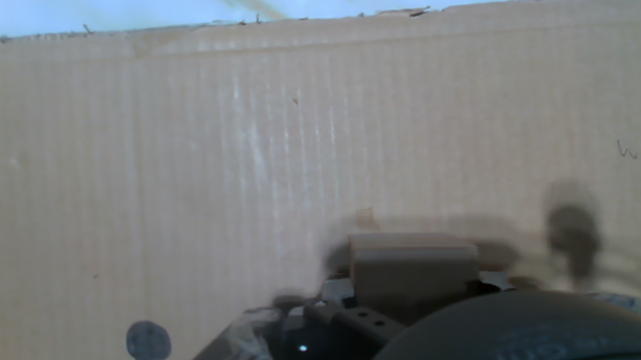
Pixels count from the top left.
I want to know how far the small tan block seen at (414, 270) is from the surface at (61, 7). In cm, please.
approx 21.7 centimetres
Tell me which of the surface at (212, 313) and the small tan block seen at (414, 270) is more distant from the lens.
The more distant is the surface at (212, 313).
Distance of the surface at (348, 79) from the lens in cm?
24.2 centimetres, roughly.
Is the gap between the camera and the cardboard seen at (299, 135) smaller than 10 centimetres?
no
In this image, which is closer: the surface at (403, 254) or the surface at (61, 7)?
Going with the surface at (403, 254).
